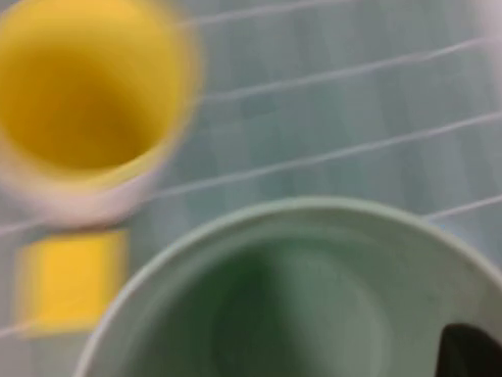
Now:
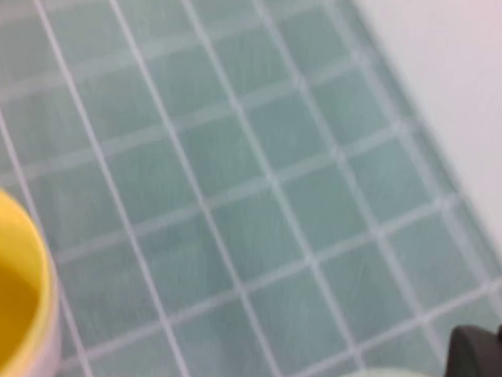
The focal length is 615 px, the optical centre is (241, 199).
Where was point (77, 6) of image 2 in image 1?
out of view
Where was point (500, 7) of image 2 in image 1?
out of view
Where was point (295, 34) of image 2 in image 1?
out of view
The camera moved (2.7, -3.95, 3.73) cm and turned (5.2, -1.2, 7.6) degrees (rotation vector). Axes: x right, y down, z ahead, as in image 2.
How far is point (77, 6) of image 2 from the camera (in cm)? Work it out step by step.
Match in image 1: out of view, so can't triangulate
Depth by eye ≈ 36.6 cm
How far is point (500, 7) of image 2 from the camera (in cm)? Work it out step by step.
Match in image 1: out of view, so can't triangulate
Depth by eye ≈ 29.4 cm
